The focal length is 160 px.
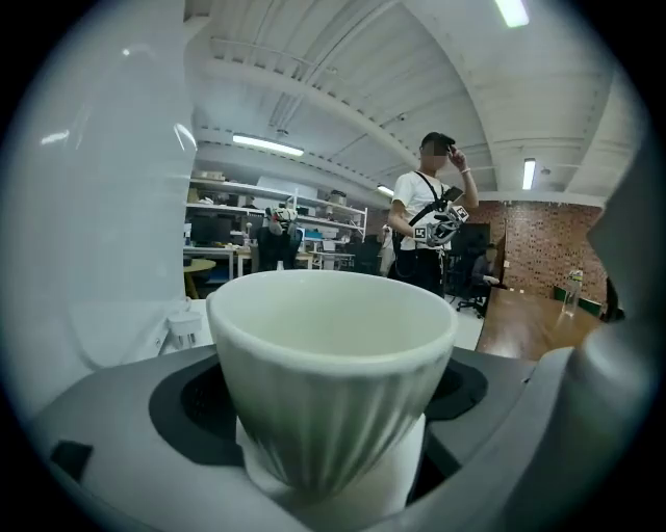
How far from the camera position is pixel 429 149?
2.514ft

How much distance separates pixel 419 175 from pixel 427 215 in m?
0.276

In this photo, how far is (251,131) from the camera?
2.181 m

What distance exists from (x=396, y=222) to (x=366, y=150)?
283.8 centimetres

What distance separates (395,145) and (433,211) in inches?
93.81

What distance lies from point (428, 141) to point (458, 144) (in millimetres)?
2407

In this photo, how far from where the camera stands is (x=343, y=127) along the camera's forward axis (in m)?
2.155

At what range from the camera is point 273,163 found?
9.928ft

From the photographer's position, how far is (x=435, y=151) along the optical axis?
2.454 ft

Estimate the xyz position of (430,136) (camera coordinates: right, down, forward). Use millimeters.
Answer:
(616, -819, 734)

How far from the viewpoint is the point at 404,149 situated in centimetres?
242.3

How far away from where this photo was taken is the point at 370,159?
122.38 inches

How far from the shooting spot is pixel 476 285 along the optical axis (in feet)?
7.486

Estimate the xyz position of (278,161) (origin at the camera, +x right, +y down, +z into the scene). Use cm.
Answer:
(-121.9, -235.4, 306.9)

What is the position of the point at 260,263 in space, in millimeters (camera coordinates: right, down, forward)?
(-813, -27, 1691)

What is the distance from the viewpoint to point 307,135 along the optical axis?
2429 millimetres

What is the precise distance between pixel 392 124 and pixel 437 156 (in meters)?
1.950
